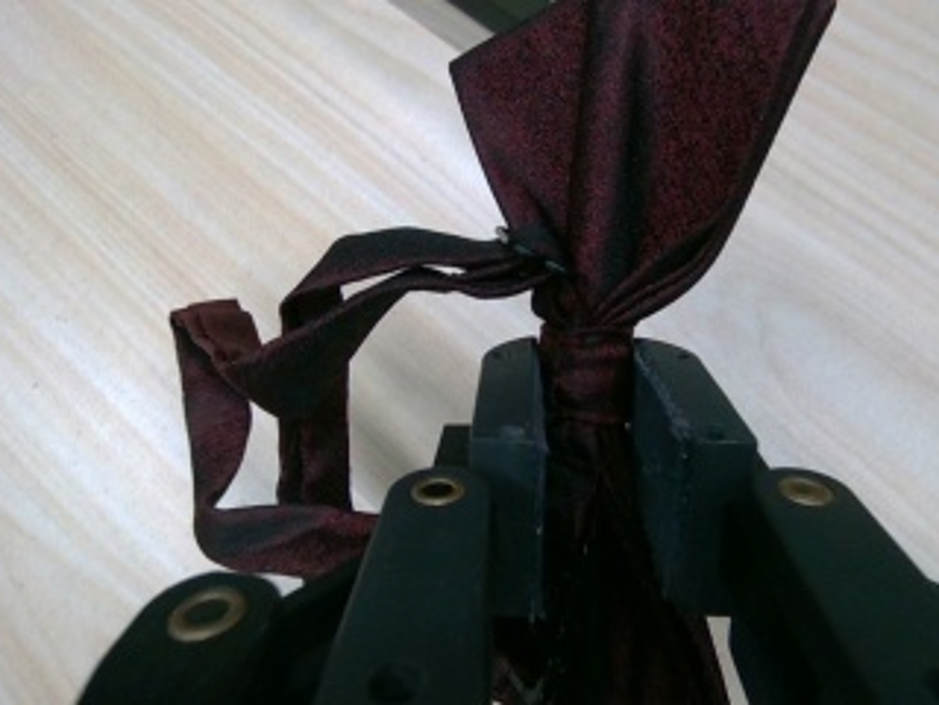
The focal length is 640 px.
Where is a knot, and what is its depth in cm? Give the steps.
Location: (585, 353)
Endpoints: (586, 330), (586, 421)
Apparent span = 421 - 330 = 91 px
Real span ≈ 1.4 cm
Depth = focal length · real span / apparent span = 640 · 1.4 / 91 = 9.8 cm
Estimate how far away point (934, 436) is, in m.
0.184
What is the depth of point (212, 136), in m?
0.216
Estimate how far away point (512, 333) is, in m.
0.194
